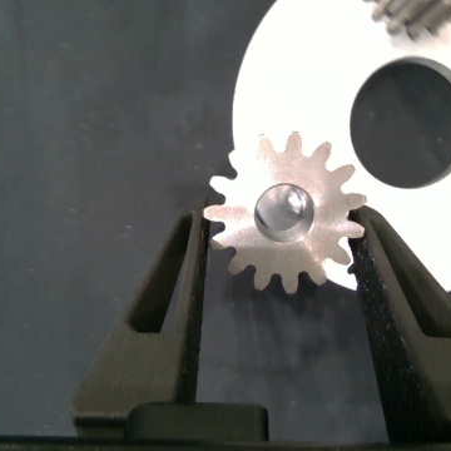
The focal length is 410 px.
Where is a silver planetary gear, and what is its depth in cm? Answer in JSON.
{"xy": [290, 238], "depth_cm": 10.8}
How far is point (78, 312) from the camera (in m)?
0.165
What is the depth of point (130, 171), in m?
0.160
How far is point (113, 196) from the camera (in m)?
0.161
